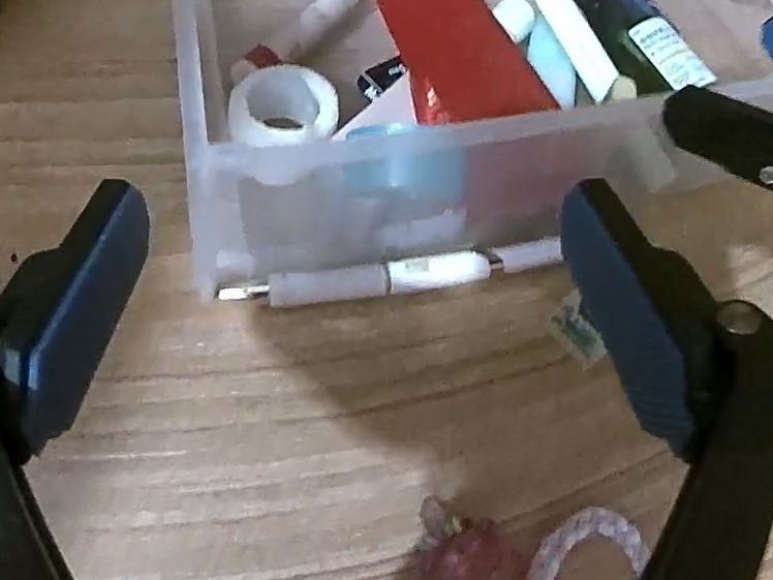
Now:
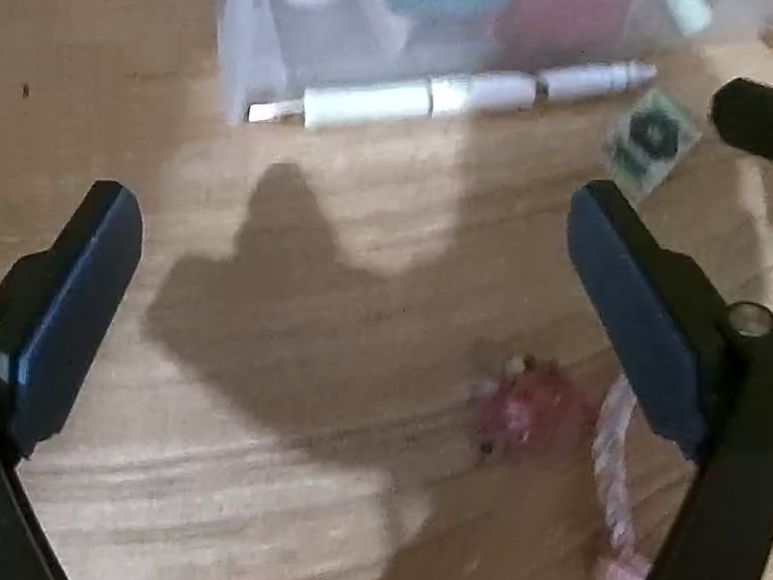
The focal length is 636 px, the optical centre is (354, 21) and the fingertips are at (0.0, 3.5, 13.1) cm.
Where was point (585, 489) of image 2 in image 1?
out of view
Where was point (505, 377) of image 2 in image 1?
[445, 534]
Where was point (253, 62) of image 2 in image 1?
[222, 244]
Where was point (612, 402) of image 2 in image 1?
[543, 556]
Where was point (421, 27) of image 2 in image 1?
[380, 206]
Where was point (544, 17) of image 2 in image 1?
[502, 191]
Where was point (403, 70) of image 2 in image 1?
[363, 250]
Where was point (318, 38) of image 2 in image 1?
[284, 219]
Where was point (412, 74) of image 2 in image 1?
[372, 254]
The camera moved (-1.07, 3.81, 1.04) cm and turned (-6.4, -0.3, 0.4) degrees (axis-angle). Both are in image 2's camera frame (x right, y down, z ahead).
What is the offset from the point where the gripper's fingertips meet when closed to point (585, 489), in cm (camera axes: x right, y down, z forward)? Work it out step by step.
Match in image 1: out of view, so can't triangulate
Depth ≈ 12.1 cm
Right of the camera ≈ 5.9 cm
Down from the camera ≈ 11.9 cm
Offset = (right, down, depth) − fingertips = (5.9, 11.9, 12.1) − (0.0, 3.5, 13.1) = (5.9, 8.4, -1.0) cm
Would the fingertips close on that exact spot? no
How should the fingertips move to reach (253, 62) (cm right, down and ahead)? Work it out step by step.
Match in image 1: (222, 244)
Lens distortion: too large to triangulate
Depth ≈ 16.9 cm
Right of the camera = (x − centre x) × depth ÷ focal length = (253 − 354) × 16.9 ÷ 636 = -2.7 cm
Down from the camera = (y − centre y) × depth ÷ focal length = (62 − 21) × 16.9 ÷ 636 = 1.1 cm
Offset = (right, down, depth) − fingertips = (-2.7, 1.1, 16.9) − (0.0, 3.5, 13.1) = (-2.7, -2.4, 3.8) cm
Would the fingertips close on that exact spot? no
